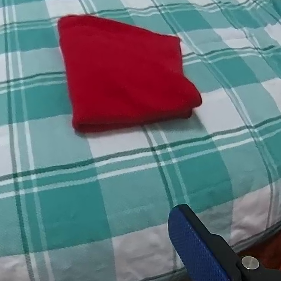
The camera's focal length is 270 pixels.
<question>Pick the farther one: the spot at (108, 15) or the red cloth near (126, 73).</question>
<answer>The spot at (108, 15).</answer>
<question>Straight-line distance, the red cloth near (126, 73) to the spot at (198, 10)?</question>
<answer>~33.4 centimeters.</answer>
<question>Could you estimate how far the spot at (100, 260) is from the camera?</question>
<answer>~28.1 centimeters.</answer>
<question>please estimate depth for the spot at (155, 67)</question>
<answer>~39.8 centimeters.</answer>
